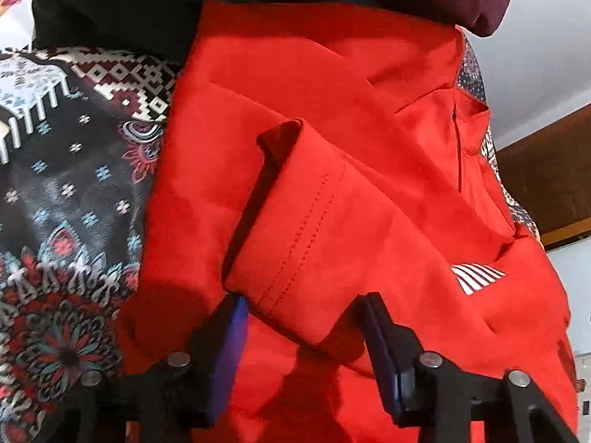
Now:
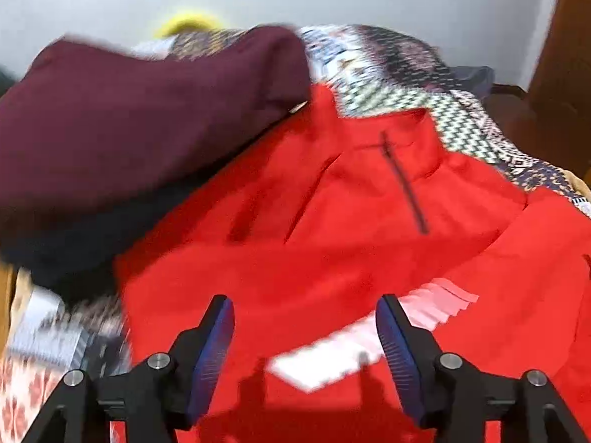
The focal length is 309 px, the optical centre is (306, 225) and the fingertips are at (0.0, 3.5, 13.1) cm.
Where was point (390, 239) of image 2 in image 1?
[443, 178]
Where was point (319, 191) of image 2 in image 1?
[424, 101]
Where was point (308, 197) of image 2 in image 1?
[417, 99]
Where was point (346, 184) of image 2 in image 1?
[437, 113]
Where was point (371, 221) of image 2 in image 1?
[438, 156]
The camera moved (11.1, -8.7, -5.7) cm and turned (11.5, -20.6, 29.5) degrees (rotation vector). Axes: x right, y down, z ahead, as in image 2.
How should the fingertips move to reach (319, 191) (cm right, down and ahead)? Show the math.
In image 1: (424, 101)
Lens distortion: large, but it mostly cancels out here
Corrected for the turn = (424, 101) rotated by (-11.5, 20.6, -29.5) degrees = (479, 77)
Disparity in x = 479 - 319 = 160 px
Pixels from centre = 479 - 306 = 173 px
Depth = (focal length * move right - pixels from centre * move ahead) / disparity = (309 * 11.1 - 173 * (-5.7)) / 160 = (3429.9 - (-986.1)) / 160 = 4416 / 160 = 27.6 cm
Right of the camera = (x - centre x) * depth / focal length = (319 - 306) * 27.6 / 309 = 1.2 cm
Down from the camera = (y - centre y) * depth / focal length = (191 - 225) * 27.6 / 309 = -3.0 cm
From the fingertips = (right, down, depth) - fingertips = (1.2, -3.0, 27.6) - (0.0, 3.5, 13.1) = (1.2, -6.5, 14.5) cm
Between the fingers? no
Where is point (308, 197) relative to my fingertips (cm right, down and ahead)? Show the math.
In image 1: (417, 99)
Lens distortion: large, but it mostly cancels out here
Corrected for the turn = (417, 99) rotated by (-11.5, 20.6, -29.5) degrees = (470, 80)
Disparity in x = 470 - 308 = 162 px
Pixels from centre = 470 - 306 = 164 px
Depth = (focal length * move right - pixels from centre * move ahead) / disparity = (309 * 11.1 - 164 * (-5.7)) / 162 = (3429.9 - (-934.8)) / 162 = 4364.7 / 162 = 26.9 cm
Right of the camera = (x - centre x) * depth / focal length = (308 - 306) * 26.9 / 309 = 0.2 cm
Down from the camera = (y - centre y) * depth / focal length = (197 - 225) * 26.9 / 309 = -2.4 cm
From the fingertips = (right, down, depth) - fingertips = (0.2, -2.4, 26.9) - (0.0, 3.5, 13.1) = (0.2, -5.9, 13.8) cm
Between the fingers? no
